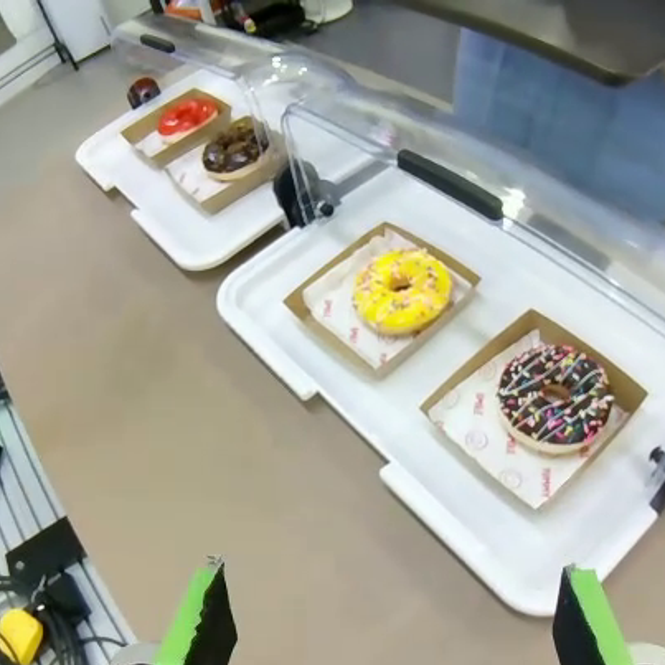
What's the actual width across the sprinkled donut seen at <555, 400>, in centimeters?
9.2
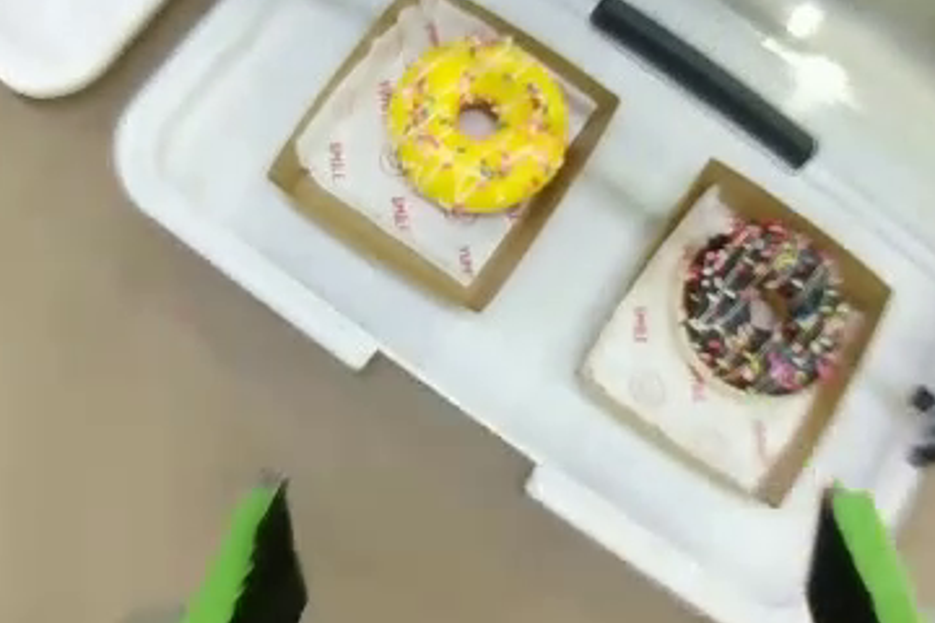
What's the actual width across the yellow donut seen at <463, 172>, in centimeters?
9.2
